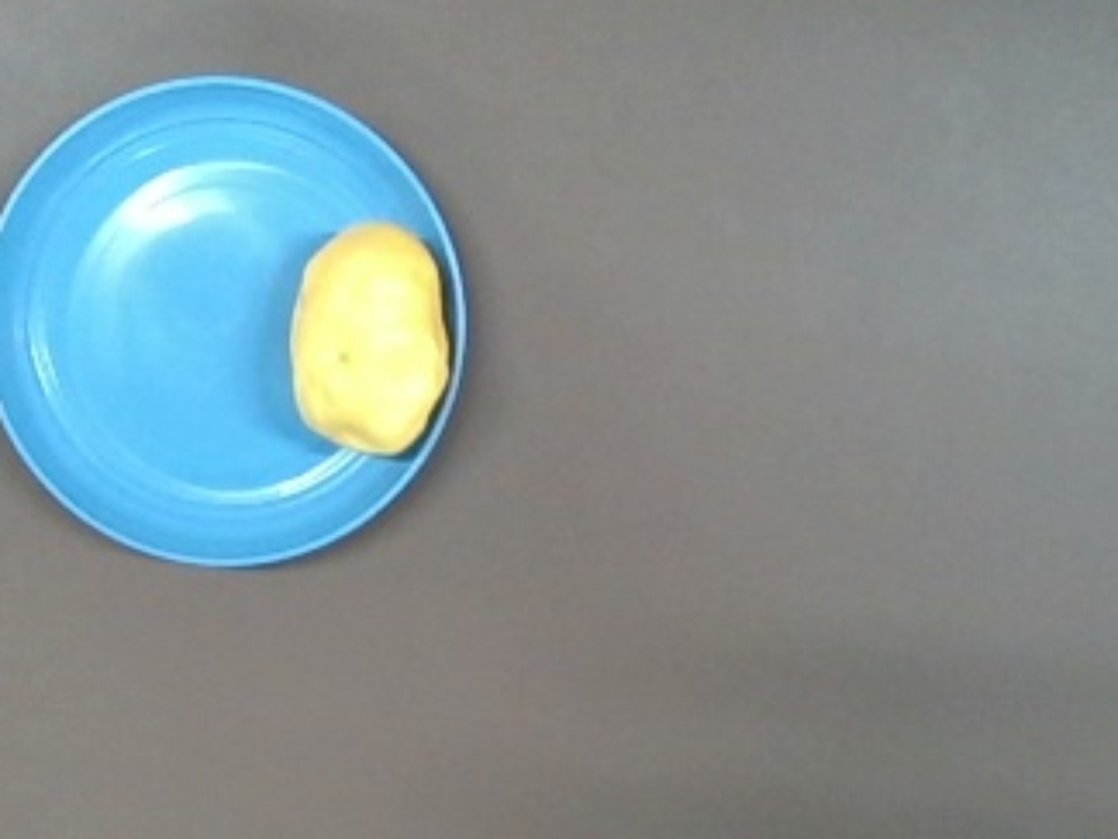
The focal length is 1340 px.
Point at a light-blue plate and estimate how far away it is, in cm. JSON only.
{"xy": [160, 233], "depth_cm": 56.2}
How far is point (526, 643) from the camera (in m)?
0.59
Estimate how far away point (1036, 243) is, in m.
0.57
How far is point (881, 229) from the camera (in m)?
0.57
